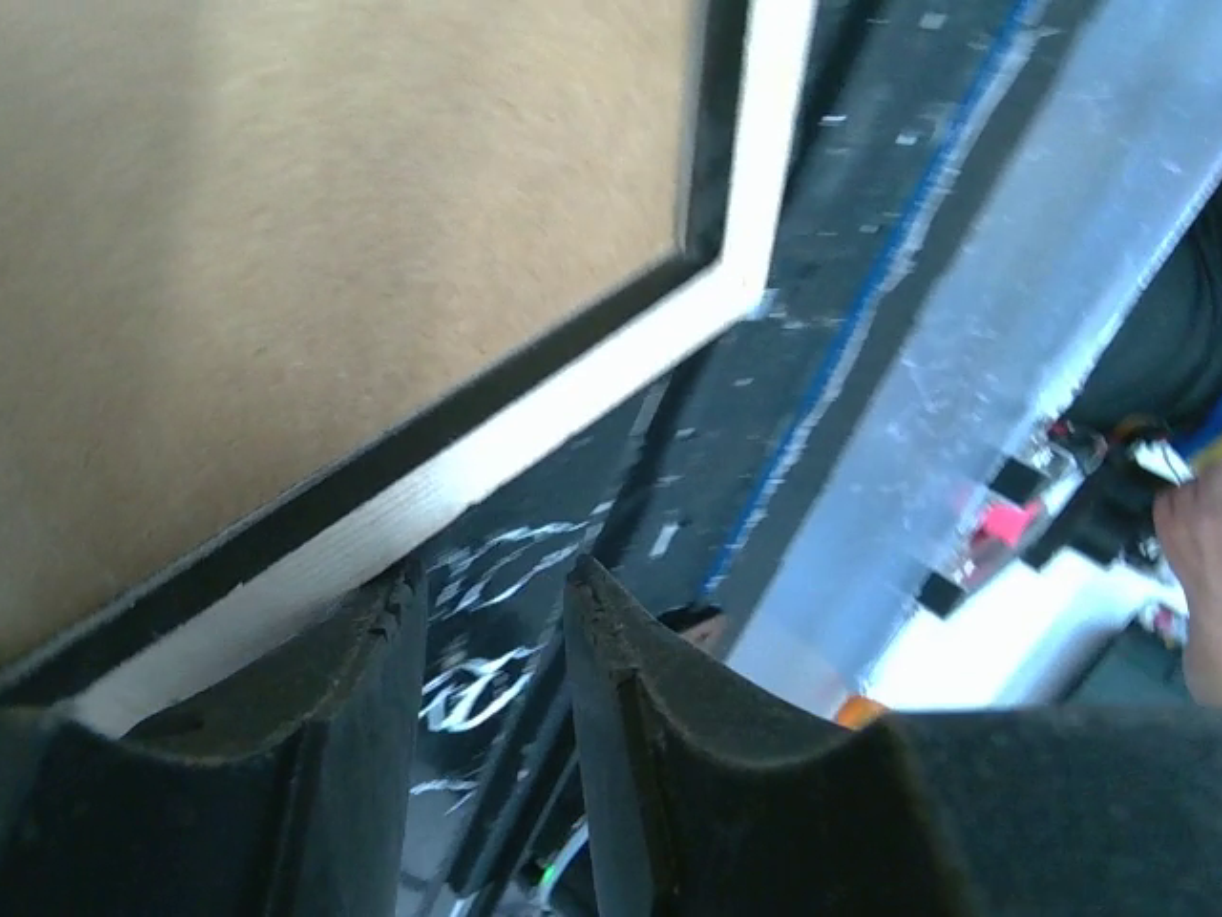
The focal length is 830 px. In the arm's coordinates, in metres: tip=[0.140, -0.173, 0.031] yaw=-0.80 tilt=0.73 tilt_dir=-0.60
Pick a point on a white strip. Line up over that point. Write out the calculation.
White strip: pixel (272, 606)
Spot straight below the gripper: (451, 530)
Error right in the image ≈ -0.038 m
Error up in the image ≈ 0.011 m, ignoring height (the point only appears below the landing spot because of the viewpoint)
Image right, in the arm's axes = (cos(yaw), sin(yaw)) = (cos(-0.80), sin(-0.80)) = (0.697, -0.717)
Image up, in the arm's axes = (-sin(yaw), cos(yaw)) = (0.717, 0.697)
Move = error right * image right + error up * image up = -0.038 * (0.697, -0.717) + 0.011 * (0.717, 0.697) = (-0.019, 0.035) m
New position = tip + move = (0.140, -0.173) + (-0.019, 0.035) = (0.121, -0.138) m
Distance to move = sqrt((-0.019)^2 + 0.035^2) = 0.040 m
Lined up before the move (within 0.02 m)? 0.040 >= 0.02, so no
